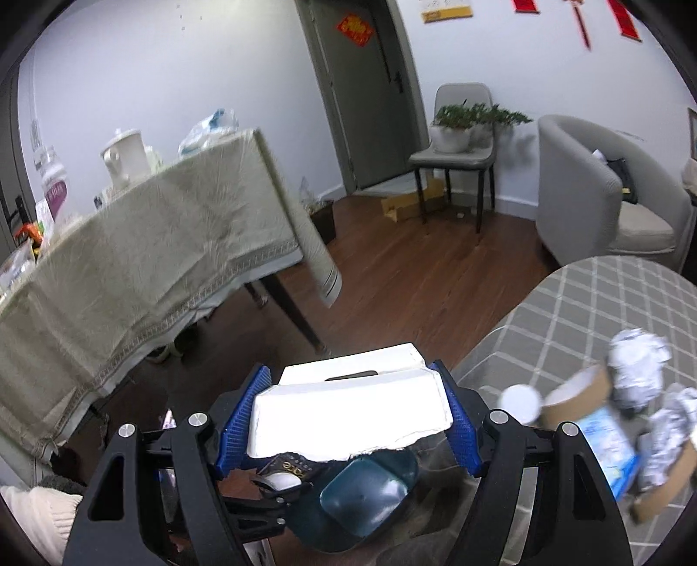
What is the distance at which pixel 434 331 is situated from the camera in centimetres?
87.3

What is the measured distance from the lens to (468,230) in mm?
1349

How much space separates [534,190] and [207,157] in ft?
5.288

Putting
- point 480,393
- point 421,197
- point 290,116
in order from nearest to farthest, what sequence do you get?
point 480,393 < point 421,197 < point 290,116

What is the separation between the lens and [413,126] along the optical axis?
2.286 metres

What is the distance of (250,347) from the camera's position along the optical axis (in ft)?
3.327

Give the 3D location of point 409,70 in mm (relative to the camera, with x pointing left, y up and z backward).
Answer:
(-389, 1416, -1224)

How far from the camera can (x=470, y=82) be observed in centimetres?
104.2

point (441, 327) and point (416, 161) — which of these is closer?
point (441, 327)

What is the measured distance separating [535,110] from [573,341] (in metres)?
1.487

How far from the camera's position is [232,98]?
4.222ft

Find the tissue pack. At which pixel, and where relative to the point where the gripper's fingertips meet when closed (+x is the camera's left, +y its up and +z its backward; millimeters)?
[287,472], offset (65, -152, -103)

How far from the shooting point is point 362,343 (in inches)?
35.89

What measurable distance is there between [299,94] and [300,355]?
190.1 cm

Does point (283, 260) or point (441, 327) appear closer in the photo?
point (283, 260)

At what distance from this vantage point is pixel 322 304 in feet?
3.699

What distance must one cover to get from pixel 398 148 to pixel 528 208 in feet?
4.951

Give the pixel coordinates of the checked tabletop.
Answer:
[610,314]

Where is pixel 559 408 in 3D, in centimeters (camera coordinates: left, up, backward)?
(-12.3, -6.7, -10.8)
